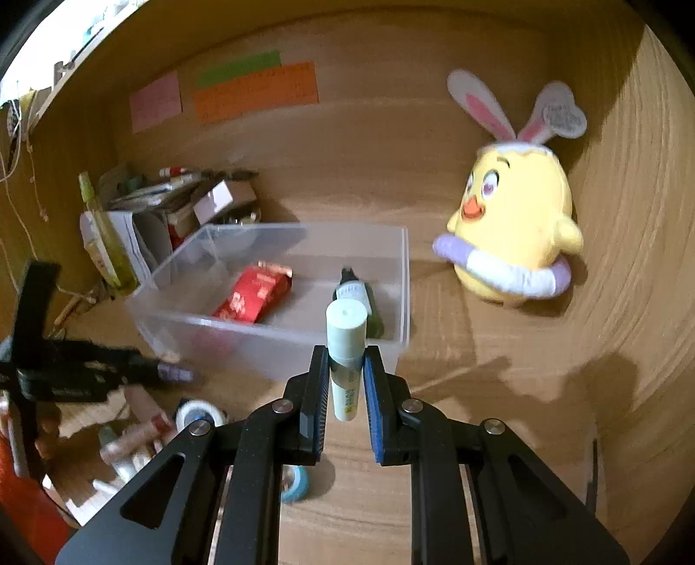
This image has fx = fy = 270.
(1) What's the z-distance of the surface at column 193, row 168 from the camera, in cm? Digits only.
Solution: 38.2
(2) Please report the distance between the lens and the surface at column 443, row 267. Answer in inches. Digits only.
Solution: 13.3
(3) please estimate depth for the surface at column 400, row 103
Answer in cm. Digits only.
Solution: 27.6
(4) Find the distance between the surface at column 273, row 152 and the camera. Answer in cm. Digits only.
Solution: 35.0
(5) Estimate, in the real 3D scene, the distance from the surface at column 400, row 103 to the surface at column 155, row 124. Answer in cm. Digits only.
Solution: 42.3
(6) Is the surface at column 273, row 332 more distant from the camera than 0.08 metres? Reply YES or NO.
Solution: YES
